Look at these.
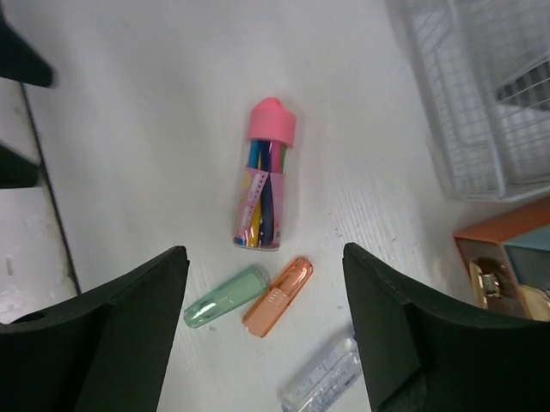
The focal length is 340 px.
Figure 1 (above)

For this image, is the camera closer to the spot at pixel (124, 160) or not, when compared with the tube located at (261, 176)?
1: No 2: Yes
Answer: 1
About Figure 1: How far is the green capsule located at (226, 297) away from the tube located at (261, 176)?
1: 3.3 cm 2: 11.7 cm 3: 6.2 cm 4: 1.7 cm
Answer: 2
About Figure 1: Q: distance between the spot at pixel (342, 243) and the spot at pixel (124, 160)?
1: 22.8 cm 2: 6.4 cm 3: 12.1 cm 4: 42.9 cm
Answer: 1
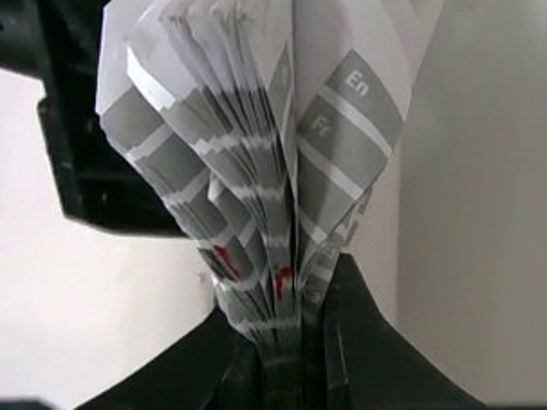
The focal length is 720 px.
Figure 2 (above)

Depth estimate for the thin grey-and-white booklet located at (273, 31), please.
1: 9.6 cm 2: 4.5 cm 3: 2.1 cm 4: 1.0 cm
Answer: 1
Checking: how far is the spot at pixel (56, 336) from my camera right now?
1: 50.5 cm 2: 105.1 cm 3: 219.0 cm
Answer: 1
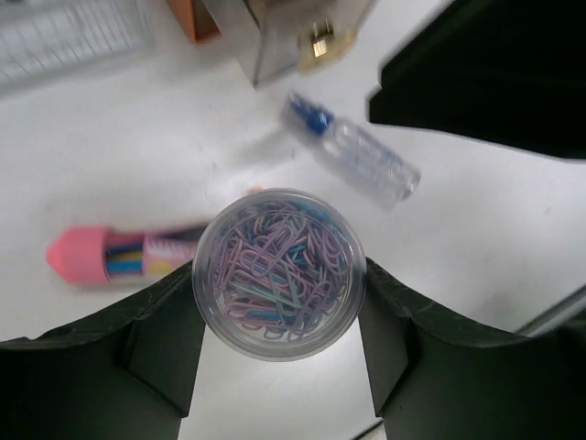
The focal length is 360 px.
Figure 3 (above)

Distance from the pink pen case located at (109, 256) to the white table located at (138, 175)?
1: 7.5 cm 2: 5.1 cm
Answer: 1
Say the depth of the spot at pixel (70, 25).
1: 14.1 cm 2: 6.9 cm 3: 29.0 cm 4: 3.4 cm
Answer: 3
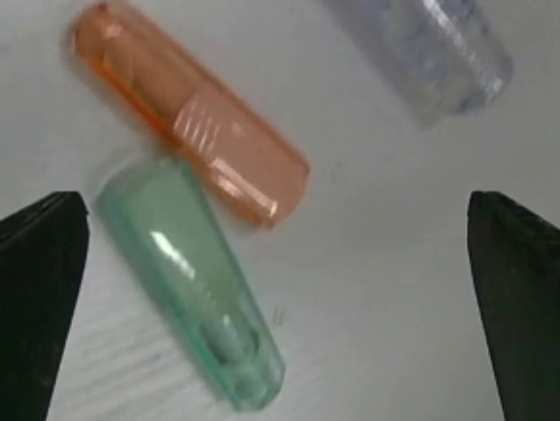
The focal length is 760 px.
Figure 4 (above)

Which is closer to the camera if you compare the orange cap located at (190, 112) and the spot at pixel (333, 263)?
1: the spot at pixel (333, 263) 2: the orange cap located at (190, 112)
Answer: 2
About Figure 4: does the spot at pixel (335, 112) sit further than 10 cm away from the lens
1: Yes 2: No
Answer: 1
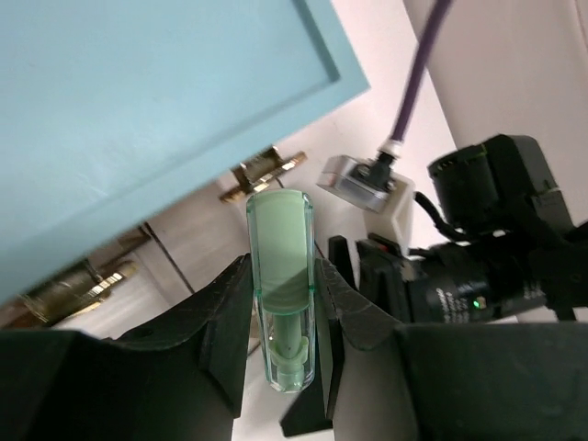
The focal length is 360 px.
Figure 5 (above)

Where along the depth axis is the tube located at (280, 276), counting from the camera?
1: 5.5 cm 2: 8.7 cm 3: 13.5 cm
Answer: 3
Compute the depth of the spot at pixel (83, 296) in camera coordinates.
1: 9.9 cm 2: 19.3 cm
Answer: 1
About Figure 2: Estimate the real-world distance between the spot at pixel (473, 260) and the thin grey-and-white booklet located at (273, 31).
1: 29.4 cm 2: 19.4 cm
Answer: 2
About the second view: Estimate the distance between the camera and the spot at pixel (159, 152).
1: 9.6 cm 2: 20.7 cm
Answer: 1
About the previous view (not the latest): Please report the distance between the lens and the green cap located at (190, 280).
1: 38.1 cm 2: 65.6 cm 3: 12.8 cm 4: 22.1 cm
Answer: 4
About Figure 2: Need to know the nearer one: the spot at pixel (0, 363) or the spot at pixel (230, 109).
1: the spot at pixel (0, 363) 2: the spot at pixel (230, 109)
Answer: 2
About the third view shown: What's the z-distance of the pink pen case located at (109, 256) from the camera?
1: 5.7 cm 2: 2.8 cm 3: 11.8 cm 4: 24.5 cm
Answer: 4
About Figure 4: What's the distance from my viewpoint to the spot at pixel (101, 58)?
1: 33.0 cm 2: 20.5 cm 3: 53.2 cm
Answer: 2
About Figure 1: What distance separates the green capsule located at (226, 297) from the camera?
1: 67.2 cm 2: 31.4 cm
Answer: 2
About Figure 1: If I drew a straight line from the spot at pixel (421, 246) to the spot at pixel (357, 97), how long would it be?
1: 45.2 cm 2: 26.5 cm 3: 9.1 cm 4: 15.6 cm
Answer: 4
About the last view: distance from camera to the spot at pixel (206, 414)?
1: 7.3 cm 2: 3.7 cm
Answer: 1
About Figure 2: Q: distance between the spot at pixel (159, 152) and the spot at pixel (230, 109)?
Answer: 1.1 cm
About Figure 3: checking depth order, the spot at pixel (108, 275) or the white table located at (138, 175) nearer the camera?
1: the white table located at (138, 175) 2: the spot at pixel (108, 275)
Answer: 2
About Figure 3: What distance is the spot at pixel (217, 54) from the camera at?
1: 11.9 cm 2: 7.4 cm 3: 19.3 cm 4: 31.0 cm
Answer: 4
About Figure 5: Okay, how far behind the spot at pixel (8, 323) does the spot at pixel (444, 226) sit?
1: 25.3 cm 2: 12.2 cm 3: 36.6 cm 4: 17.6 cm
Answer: 2
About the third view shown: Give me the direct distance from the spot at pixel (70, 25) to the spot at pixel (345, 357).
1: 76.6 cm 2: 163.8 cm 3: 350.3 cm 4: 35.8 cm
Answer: 4
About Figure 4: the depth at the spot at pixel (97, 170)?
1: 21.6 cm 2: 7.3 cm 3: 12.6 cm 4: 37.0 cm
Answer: 1
